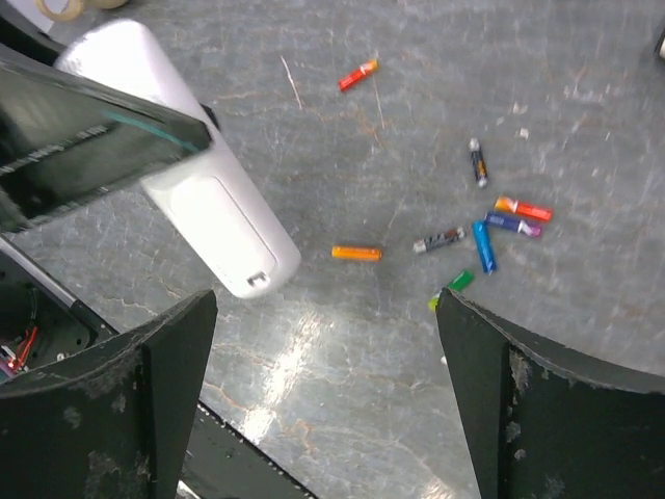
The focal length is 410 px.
Quick one: depth of the remote seen at (208, 213)? Answer in a sentence. In this image, the depth of the remote seen at (208, 213) is roughly 19.3 cm.
need distance the remote seen at (208, 213) to the orange battery seen at (356, 253)
Answer in a sentence. A string stretched from the remote seen at (208, 213) to the orange battery seen at (356, 253) would measure 18.2 cm.
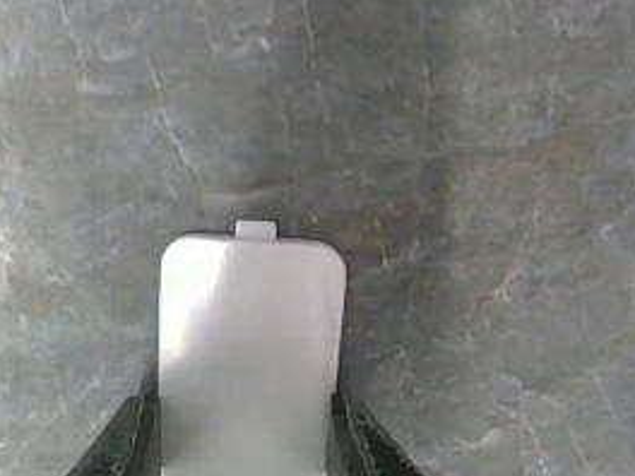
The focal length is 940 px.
Quick one: depth of the spot at pixel (501, 275)? Answer in a sentence. In this image, the depth of the spot at pixel (501, 275) is roughly 14.4 cm.
need distance the small white battery cover seen at (248, 340) to the spot at pixel (501, 275)
Answer in a sentence. A string stretched from the small white battery cover seen at (248, 340) to the spot at pixel (501, 275) would measure 3.9 cm.
